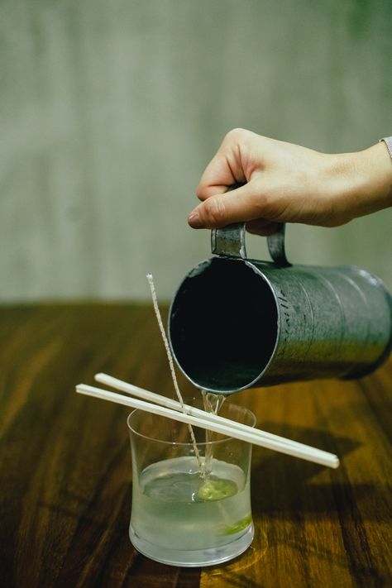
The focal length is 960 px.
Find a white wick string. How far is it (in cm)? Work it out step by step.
Location: (172, 368)
Opposite edges: (147, 274), (202, 475)
Size in the image = √((202 - 147)² + (475 - 274)²) = 208 px
Real size ≈ 15.0 cm
Depth = focal length × real size / size in the image = 960 × 15.0 / 208 = 69.2 cm
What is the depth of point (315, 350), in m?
0.750
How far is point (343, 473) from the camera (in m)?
0.797
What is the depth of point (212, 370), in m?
0.764
